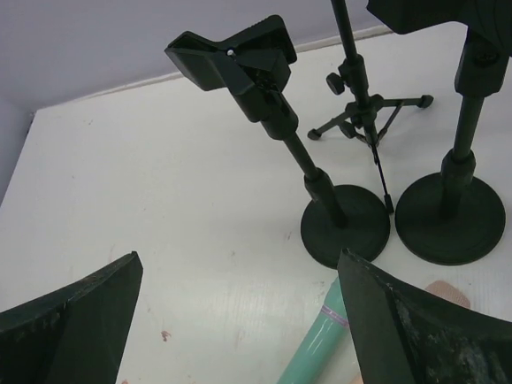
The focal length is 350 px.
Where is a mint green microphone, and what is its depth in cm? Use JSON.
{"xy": [331, 326], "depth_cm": 37.4}
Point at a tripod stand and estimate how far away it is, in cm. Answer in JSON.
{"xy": [362, 111], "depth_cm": 37.7}
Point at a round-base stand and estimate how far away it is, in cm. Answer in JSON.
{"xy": [462, 239], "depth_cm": 37.0}
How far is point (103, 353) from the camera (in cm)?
11.1
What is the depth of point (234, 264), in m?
0.489
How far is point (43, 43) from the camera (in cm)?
66.6
